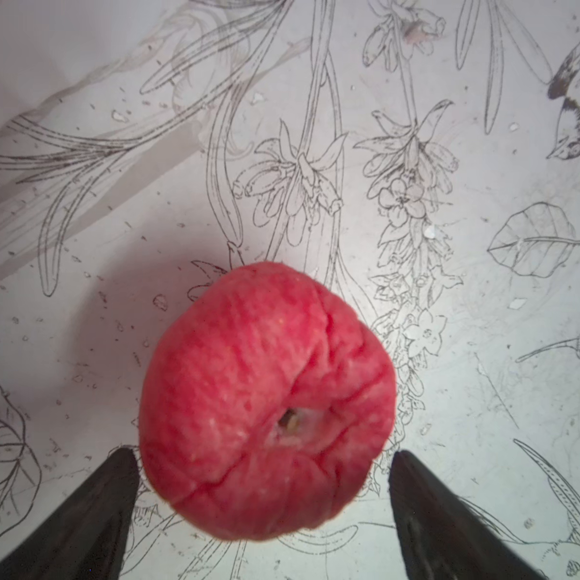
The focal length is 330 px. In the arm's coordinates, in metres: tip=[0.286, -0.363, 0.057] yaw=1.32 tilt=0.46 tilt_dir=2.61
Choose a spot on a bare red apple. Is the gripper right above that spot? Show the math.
Bare red apple: pixel (267, 402)
Spot straight below the gripper: (266, 468)
Offset right in the picture ≈ -0.002 m
Offset up in the picture ≈ 0.025 m
Picture right, in the arm's axes = (cos(yaw), sin(yaw)) = (cos(1.32), sin(1.32)) = (0.248, 0.969)
Picture up, in the arm's axes = (-sin(yaw), cos(yaw)) = (-0.969, 0.248)
Move = offset right × picture right + offset up × picture up = -0.002 × (0.248, 0.969) + 0.025 × (-0.969, 0.248) = (-0.025, 0.004) m
Target = tip + move = (0.286, -0.363) + (-0.025, 0.004) = (0.261, -0.359) m
Length of the move = √((-0.025)² + 0.004²) = 0.025 m
Lined up (within 0.02 m)? 0.025 ≥ 0.02, so no
